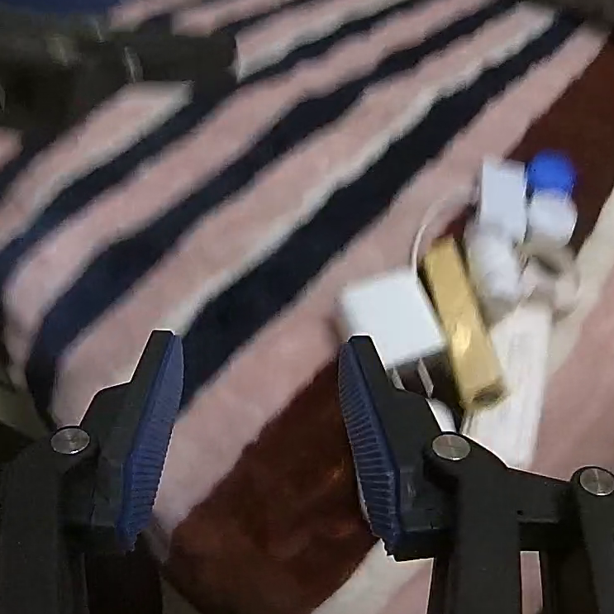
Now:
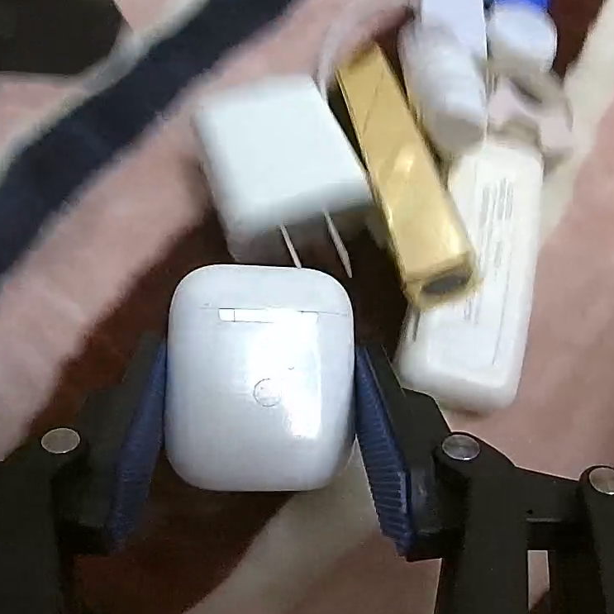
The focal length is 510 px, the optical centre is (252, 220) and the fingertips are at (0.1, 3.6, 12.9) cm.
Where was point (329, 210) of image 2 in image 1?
[421, 355]
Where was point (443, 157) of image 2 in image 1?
[489, 321]
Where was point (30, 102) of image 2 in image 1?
[212, 265]
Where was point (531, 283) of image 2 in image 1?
[542, 395]
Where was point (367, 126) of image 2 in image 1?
[442, 296]
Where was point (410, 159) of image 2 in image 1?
[469, 317]
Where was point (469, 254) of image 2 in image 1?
[502, 377]
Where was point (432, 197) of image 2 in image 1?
[481, 342]
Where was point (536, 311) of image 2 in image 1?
[546, 413]
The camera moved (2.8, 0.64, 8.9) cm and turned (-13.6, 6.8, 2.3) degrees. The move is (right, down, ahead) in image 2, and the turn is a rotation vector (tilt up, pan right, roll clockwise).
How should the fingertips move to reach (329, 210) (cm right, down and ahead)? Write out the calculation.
Same point in image 1: (421, 355)
Lens distortion: too large to triangulate
Depth by eye ~ 13.1 cm
Right of the camera = (x - centre x) * depth / focal length = (329 - 252) * 13.1 / 510 = 2.0 cm
Down from the camera = (y - centre y) * depth / focal length = (210 - 220) * 13.1 / 510 = -0.3 cm
From the fingertips = (right, down, depth) - fingertips = (2.0, -0.3, 13.1) - (0.1, 3.6, 12.9) = (1.9, -3.9, 0.2) cm
Between the fingers? no
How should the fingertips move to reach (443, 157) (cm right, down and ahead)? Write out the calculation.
Same point in image 1: (489, 321)
Lens distortion: too large to triangulate
Depth by eye ~ 14.3 cm
Right of the camera ~ 5.6 cm
Down from the camera ~ -1.9 cm
From the fingertips = (right, down, depth) - fingertips = (5.6, -1.9, 14.3) - (0.1, 3.6, 12.9) = (5.5, -5.5, 1.4) cm
Between the fingers? no
